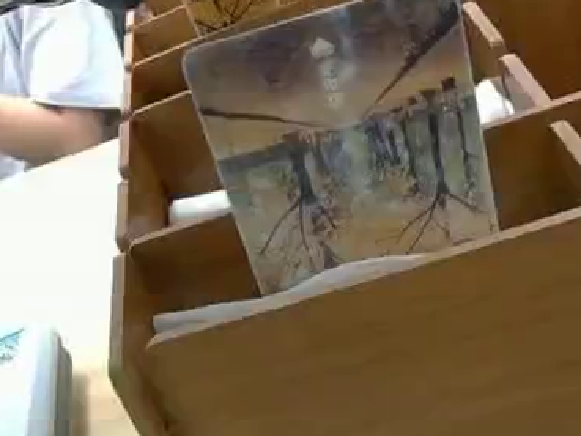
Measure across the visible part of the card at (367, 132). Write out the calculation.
Real size ≈ 4.9 cm
Edges: (221, 175), (475, 102)
Size in the image = √((475 - 221)² + (175 - 102)²) = 264 px
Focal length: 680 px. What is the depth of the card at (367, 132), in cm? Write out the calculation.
Distance from the camera = focal length · real size / size in the image = 680 · 4.9 / 264 = 12.6 cm
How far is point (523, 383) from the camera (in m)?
0.122
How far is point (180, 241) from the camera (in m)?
0.145
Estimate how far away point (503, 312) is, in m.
0.118
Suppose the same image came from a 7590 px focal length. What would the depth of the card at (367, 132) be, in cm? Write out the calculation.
Distance from the camera = focal length · real size / size in the image = 7590 · 4.9 / 264 = 140.9 cm
